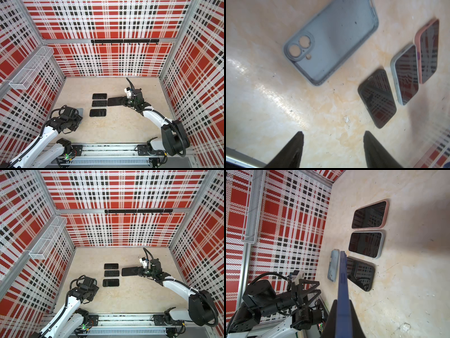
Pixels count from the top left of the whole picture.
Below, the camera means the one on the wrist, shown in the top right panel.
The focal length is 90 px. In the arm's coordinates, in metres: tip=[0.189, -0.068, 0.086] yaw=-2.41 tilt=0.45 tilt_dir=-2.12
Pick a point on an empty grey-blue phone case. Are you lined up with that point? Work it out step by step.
Empty grey-blue phone case: at (330, 42)
Spot straight below the gripper: (312, 100)
Error right in the picture: about 0.032 m
Error up in the picture: about 0.087 m
Picture right, in the arm's axes = (cos(yaw), sin(yaw)) = (cos(-2.41), sin(-2.41)) = (-0.744, -0.668)
Picture up, in the arm's axes = (-sin(yaw), cos(yaw)) = (0.668, -0.744)
Move = error right * picture right + error up * picture up = 0.032 * (-0.744, -0.668) + 0.087 * (0.668, -0.744) = (0.034, -0.086) m
Target = tip + move = (0.189, -0.068) + (0.034, -0.086) = (0.223, -0.154) m
Length of the move = sqrt(0.034^2 + (-0.086)^2) = 0.092 m
Lined up (within 0.02 m)? 0.092 >= 0.02, so no
